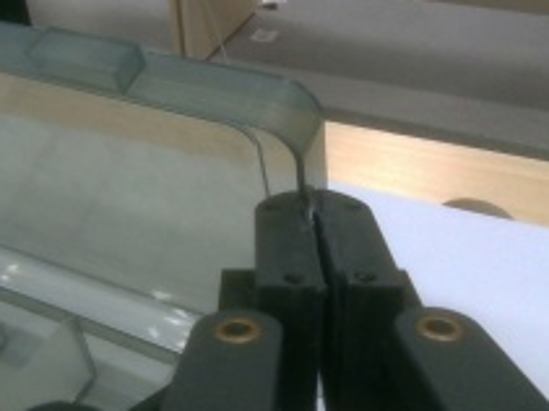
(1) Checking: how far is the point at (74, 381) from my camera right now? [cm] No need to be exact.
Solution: about 23 cm
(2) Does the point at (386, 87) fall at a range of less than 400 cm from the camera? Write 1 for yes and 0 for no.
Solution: 1
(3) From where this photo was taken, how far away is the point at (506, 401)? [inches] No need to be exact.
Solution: about 2 in
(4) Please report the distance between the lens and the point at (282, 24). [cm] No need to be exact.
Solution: about 212 cm
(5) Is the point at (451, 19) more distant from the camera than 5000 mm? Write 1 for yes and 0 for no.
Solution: 0
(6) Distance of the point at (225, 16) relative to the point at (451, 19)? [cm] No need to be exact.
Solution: about 88 cm
